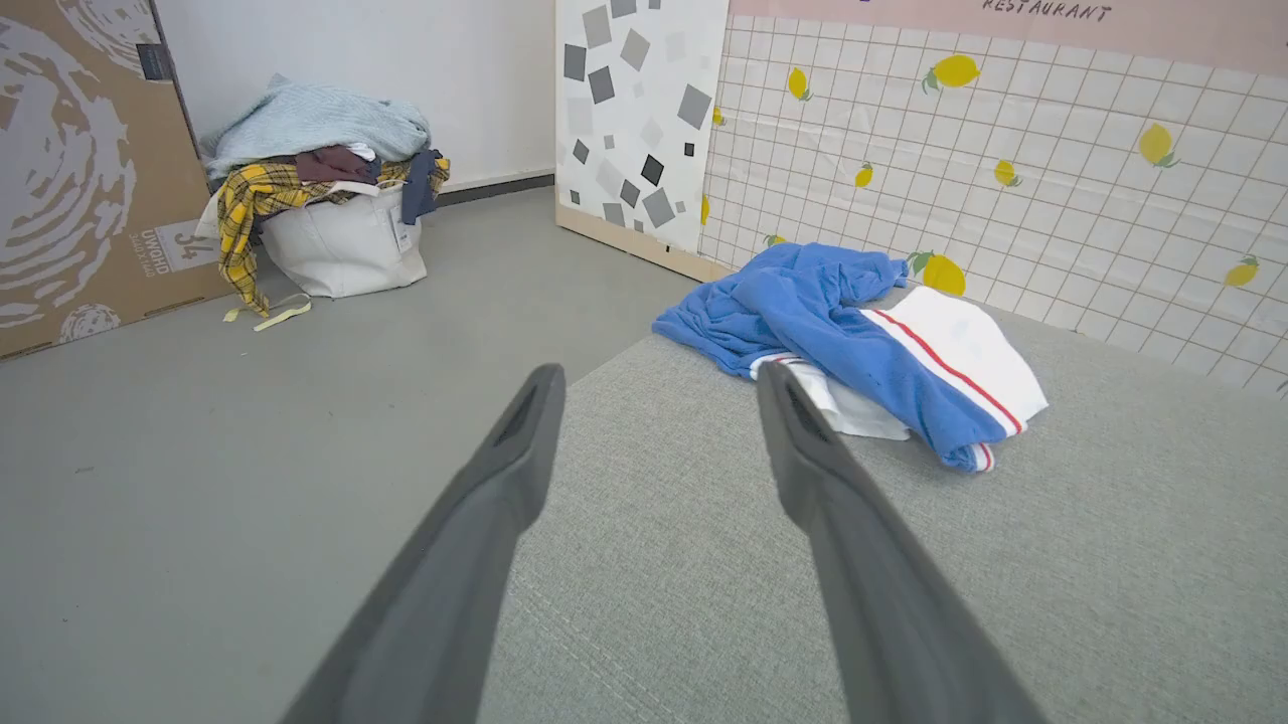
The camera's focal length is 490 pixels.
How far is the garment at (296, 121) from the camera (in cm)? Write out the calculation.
Actual span ≈ 43.5 cm
Endpoints: (221, 129), (417, 110)
Apparent span = √((417 - 221)² + (129 - 110)²) = 197 px
Depth = focal length · actual span / apparent span = 490 · 43.5 / 197 = 108.2 cm
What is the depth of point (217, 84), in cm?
115.8
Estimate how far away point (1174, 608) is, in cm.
20.8
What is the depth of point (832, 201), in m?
1.036
